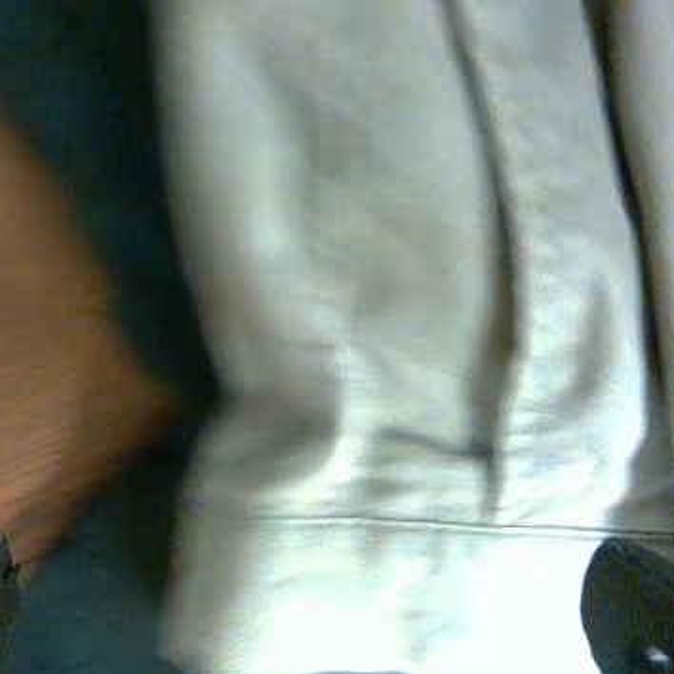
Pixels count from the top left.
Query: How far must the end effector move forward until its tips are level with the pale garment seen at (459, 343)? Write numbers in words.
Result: Eleven centimetres.
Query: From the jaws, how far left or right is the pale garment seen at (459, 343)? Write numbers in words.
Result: Five centimetres to the right.
